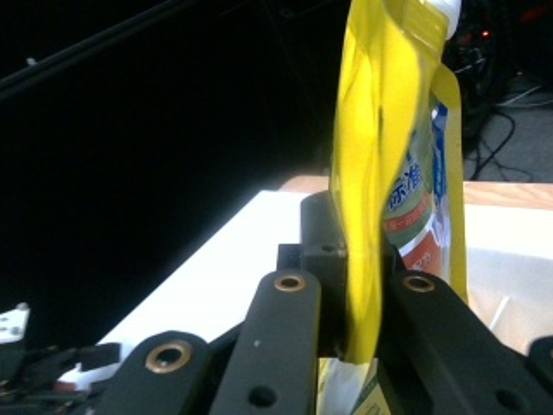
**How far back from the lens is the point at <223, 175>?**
The point at <223, 175> sits about 37.2 inches away.

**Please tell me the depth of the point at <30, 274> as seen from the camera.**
29.4 inches or so.

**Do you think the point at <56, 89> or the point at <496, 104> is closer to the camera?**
It's the point at <56, 89>.

